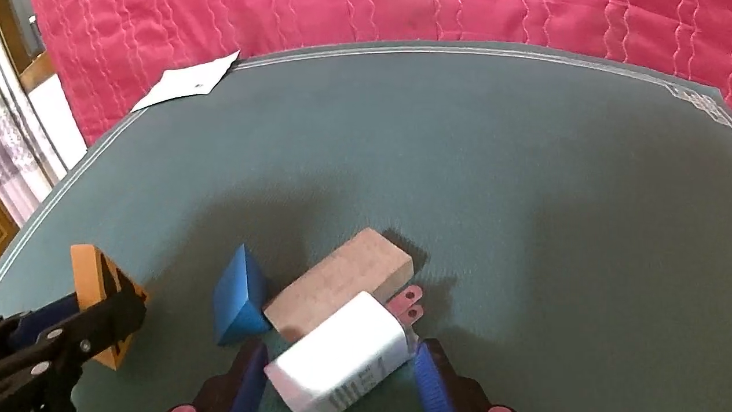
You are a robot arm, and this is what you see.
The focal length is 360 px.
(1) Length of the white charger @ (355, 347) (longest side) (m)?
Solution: 0.044 meters
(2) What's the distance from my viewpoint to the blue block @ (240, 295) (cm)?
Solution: 13.6 centimeters
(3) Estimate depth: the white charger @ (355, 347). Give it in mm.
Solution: 107 millimeters
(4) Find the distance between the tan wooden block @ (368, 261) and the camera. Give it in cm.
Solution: 14.4 centimeters
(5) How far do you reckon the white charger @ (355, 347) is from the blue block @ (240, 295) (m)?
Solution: 0.054 meters
